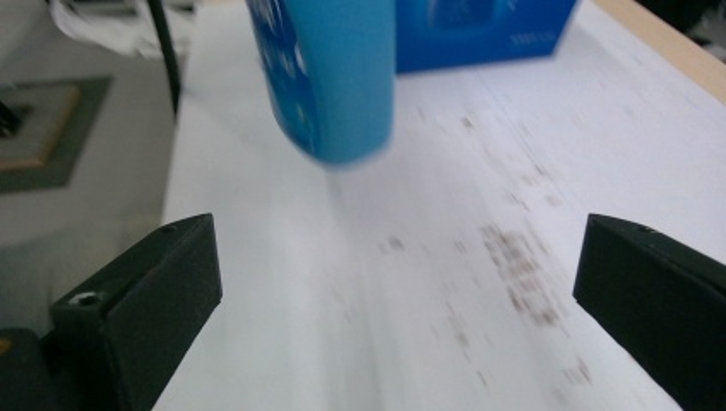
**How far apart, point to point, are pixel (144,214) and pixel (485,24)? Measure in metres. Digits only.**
0.426

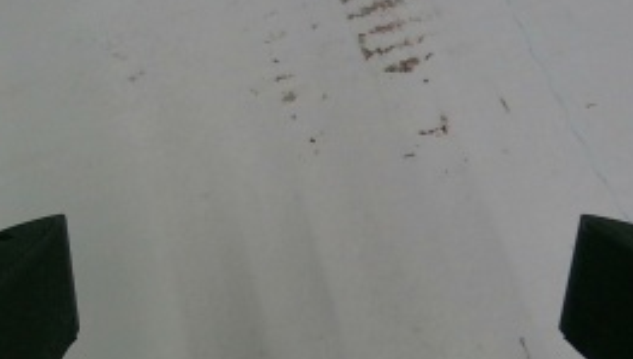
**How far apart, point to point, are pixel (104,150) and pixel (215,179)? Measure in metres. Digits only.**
0.048

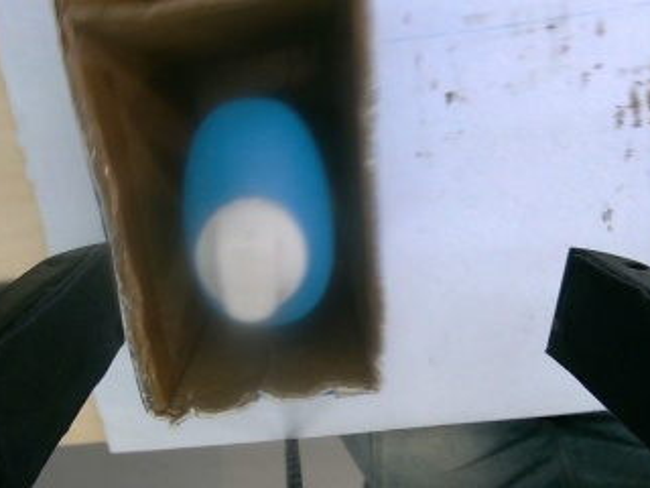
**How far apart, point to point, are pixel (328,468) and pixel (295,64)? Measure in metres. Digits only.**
1.043

